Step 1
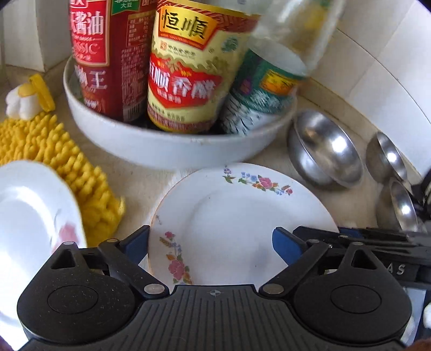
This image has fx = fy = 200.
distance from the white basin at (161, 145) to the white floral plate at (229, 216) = 0.072 meters
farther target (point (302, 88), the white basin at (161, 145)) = point (302, 88)
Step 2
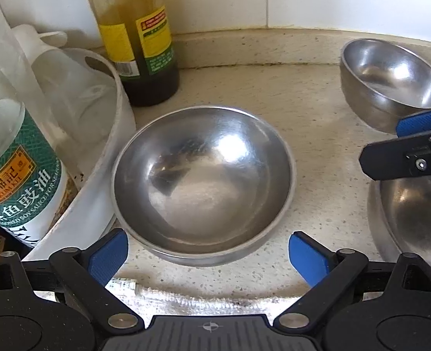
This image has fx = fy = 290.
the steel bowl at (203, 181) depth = 0.188 meters
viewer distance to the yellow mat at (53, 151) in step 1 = 0.139 meters
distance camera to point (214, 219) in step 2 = 0.175 meters
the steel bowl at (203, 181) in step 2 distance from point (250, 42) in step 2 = 0.185 meters
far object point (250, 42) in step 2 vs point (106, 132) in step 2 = point (250, 42) in step 2
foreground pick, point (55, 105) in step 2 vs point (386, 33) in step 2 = point (55, 105) in step 2
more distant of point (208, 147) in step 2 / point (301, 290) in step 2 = point (208, 147) in step 2
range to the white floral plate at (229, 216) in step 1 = 0.152 meters
